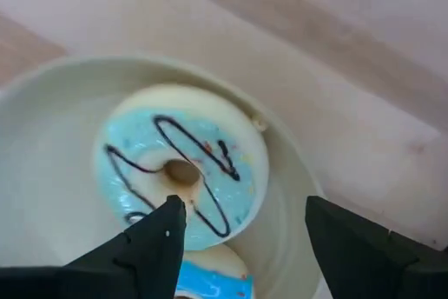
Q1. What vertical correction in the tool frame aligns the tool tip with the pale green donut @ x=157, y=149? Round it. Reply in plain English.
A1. In the wrist camera image, the vertical offset of the pale green donut @ x=157, y=149 from the gripper's pointing line is 2 centimeters up.

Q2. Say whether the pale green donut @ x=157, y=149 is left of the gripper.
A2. yes

